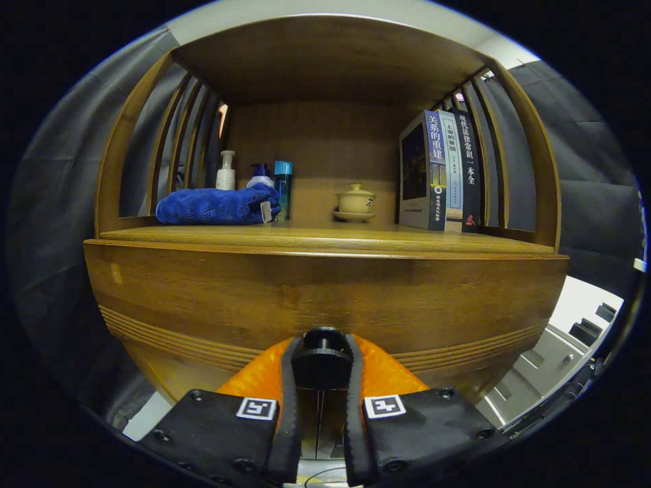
the blue-capped bottle at pixel <260, 176>–the lidded cup at pixel <355, 201> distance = 21.4 centimeters.
foreground pick, the pump bottle at pixel <225, 171> vs the books at pixel <440, 169> = The books.
the spot at <253, 389> observed depth = 7.9 centimeters.
nearest to cam (the towel at pixel <216, 206>|the spot at <304, 89>) = The towel at pixel <216, 206>.
the pump bottle at pixel <225, 171> ↔ the books at pixel <440, 169> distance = 44.6 centimeters.
front-most of the spot at <424, 370>, the blue-capped bottle at pixel <260, 176> = The spot at <424, 370>.
the lidded cup at pixel <355, 201> depth from viewpoint = 43.8 centimeters.
camera depth of the spot at <462, 179> = 31.0 centimeters.
